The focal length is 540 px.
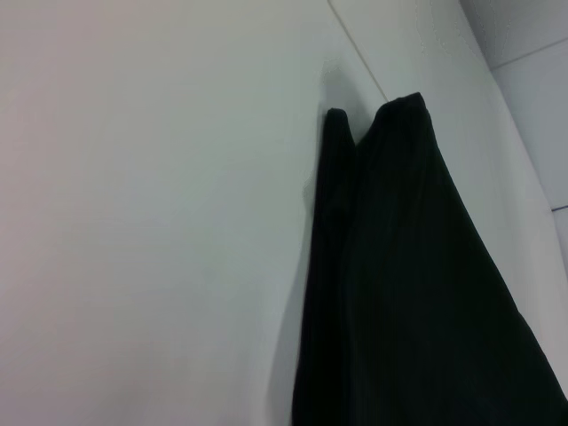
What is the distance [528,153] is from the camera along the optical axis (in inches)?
42.49

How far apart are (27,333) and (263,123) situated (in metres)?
0.149

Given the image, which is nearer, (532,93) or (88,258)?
(88,258)

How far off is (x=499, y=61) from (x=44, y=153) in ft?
3.290

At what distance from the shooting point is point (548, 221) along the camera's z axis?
41.40 inches

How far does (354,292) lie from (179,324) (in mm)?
110

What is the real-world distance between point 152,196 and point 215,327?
0.049 meters

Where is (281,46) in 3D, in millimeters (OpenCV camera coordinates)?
(2, -90, 289)

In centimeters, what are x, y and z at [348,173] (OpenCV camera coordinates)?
(3.9, -2.3, 29.9)

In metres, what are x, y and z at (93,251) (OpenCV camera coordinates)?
(-0.051, 0.010, 0.150)

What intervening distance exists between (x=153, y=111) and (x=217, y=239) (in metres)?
0.050

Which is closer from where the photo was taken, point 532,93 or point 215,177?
point 215,177

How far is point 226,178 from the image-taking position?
212 millimetres

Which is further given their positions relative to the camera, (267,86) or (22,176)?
(267,86)

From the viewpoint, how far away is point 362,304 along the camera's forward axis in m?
0.258

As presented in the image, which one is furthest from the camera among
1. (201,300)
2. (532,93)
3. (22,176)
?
(532,93)

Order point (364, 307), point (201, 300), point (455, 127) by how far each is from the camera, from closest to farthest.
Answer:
point (201, 300) → point (364, 307) → point (455, 127)

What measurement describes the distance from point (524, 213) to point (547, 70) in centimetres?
31.1

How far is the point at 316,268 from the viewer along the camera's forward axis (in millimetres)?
251

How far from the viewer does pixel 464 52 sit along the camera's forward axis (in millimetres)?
793

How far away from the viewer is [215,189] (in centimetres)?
20.4

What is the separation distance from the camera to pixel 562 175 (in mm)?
1079

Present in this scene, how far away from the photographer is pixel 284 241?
23.5 cm
